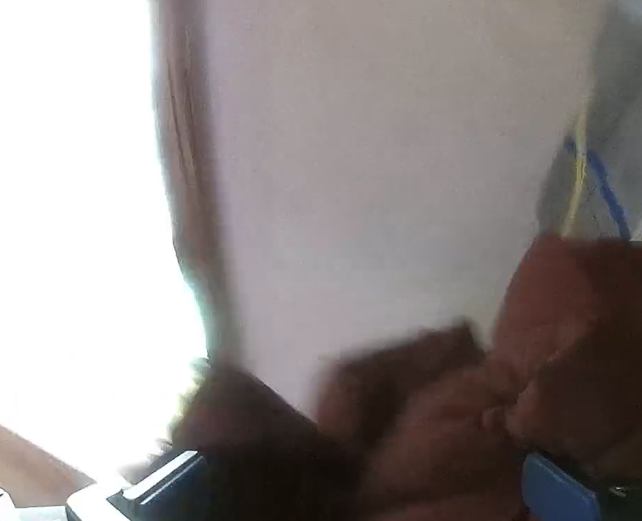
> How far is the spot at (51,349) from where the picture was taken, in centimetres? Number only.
118.9
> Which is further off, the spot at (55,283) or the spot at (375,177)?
spot at (55,283)
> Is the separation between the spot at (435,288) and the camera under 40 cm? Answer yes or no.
No.
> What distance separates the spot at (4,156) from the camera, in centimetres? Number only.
73.6
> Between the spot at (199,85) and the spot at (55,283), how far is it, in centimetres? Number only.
64.8
